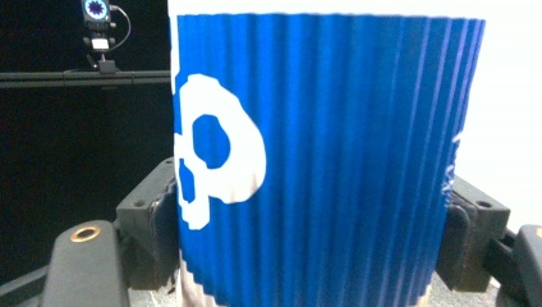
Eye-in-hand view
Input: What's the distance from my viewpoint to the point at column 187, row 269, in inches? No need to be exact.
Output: Roughly 3 in from the viewpoint.
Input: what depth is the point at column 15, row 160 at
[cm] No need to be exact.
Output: 82 cm from the camera.
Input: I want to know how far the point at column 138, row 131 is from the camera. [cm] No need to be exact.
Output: The point at column 138, row 131 sits about 101 cm away.
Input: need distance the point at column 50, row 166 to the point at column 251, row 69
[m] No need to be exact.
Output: Estimated: 1.08 m.
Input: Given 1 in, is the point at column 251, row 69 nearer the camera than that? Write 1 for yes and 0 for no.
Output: 0
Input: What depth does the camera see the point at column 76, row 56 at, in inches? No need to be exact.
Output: 34 in or so.
